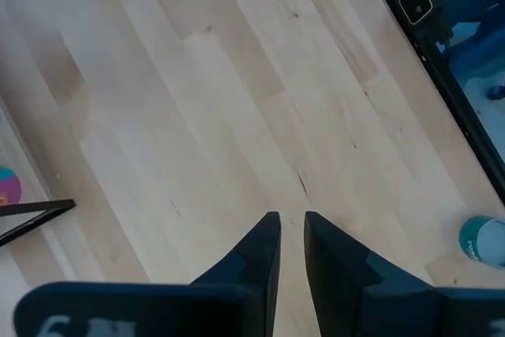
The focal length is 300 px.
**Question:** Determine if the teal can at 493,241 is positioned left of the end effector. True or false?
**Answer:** False

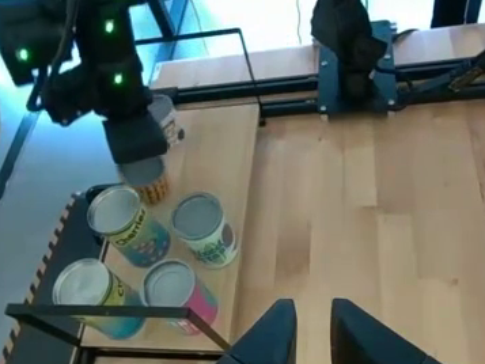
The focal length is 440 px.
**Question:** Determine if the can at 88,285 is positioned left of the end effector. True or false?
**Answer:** True

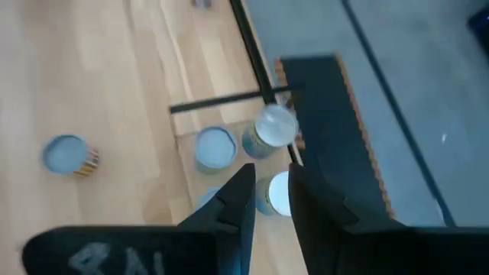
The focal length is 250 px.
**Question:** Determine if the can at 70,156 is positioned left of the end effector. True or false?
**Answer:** True

